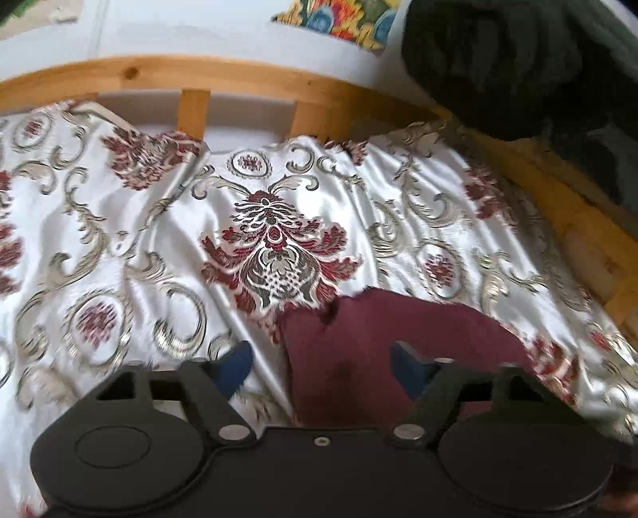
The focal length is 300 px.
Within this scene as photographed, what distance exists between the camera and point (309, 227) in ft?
1.013

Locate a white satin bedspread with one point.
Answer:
[168, 239]

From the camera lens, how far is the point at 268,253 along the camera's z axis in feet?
0.909

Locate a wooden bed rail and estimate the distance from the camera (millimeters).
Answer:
(239, 80), 371 millimeters

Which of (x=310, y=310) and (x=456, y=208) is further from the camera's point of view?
(x=456, y=208)

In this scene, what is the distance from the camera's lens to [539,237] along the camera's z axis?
0.396 metres

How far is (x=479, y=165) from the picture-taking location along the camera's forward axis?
41.1cm

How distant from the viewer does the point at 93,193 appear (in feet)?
0.884

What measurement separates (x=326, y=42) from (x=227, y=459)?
1.962 ft

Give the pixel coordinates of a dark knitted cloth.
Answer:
[518,68]

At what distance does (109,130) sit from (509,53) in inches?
20.83

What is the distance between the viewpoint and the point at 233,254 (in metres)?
0.269

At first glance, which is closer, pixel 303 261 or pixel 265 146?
pixel 303 261

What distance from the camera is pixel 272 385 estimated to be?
0.201 meters

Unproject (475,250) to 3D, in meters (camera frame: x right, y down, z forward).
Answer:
(0.193, -0.028, 0.338)

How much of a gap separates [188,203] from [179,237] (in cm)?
5.7

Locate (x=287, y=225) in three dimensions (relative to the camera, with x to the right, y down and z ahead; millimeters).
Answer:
(-35, -49, 301)

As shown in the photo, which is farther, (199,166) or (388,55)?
(388,55)

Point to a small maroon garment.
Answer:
[379,343]

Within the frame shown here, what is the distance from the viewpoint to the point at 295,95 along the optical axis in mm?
419

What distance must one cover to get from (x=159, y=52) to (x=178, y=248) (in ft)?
1.196
